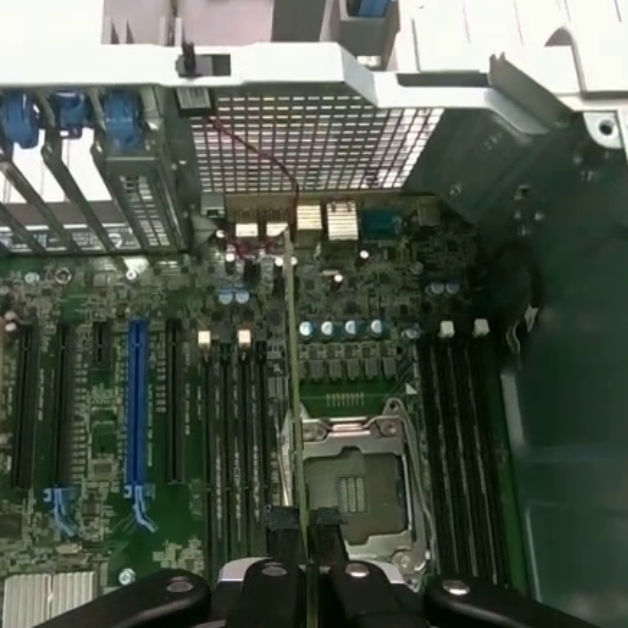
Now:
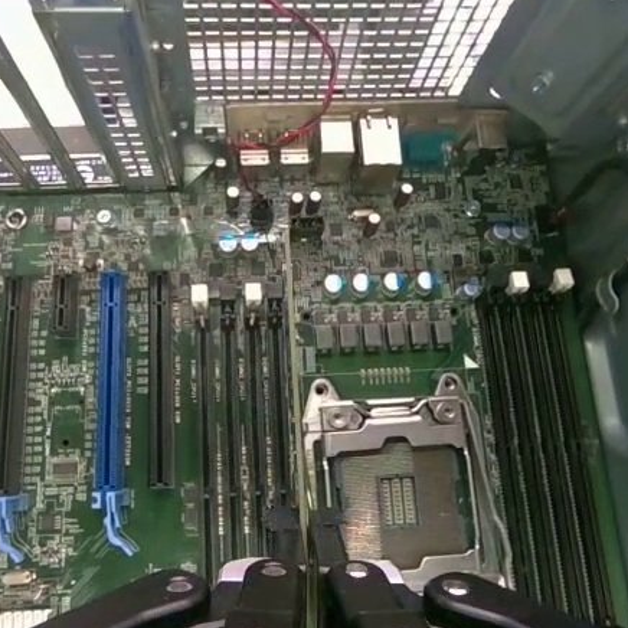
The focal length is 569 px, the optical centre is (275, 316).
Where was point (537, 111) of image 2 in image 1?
[457, 205]
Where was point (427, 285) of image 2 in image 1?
[378, 330]
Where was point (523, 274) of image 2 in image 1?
[450, 323]
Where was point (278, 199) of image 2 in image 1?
[265, 262]
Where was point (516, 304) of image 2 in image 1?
[448, 344]
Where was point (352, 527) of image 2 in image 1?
hidden
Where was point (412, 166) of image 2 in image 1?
[370, 234]
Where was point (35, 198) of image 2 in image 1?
[77, 258]
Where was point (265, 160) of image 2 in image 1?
[255, 233]
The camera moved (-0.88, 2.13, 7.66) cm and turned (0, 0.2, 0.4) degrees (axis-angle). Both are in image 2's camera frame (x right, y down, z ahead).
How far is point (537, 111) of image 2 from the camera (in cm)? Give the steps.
Match in image 1: (457, 205)
Lens distortion: small
Without the rotation = (457, 205) rotated by (0, -0.2, -0.4) degrees = (454, 204)
Disparity in y = 204 - 111 = 93 px
Pixels from centre = 204 - 316 = -112 px
Depth = (focal length * move down - pixels from centre * move ahead) / disparity = (569 * 2.13 - (-112) * 7.66) / 93 = (1211.97 - (-857.92)) / 93 = 2069.89 / 93 = 22.3 cm
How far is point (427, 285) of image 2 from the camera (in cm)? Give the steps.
Match in image 1: (378, 330)
Lens distortion: small
Without the rotation = (378, 330) rotated by (0, -0.2, -0.4) degrees = (376, 329)
Disparity in x = 376 - 427 = -51 px
Pixels from centre = 376 - 275 = 101 px
Depth = (focal length * move right - pixels from centre * move ahead) / disparity = (569 * (-0.88) - 101 * 7.66) / (-51) = (-500.72 - 773.66) / (-51) = -1274.38 / (-51) = 25.0 cm
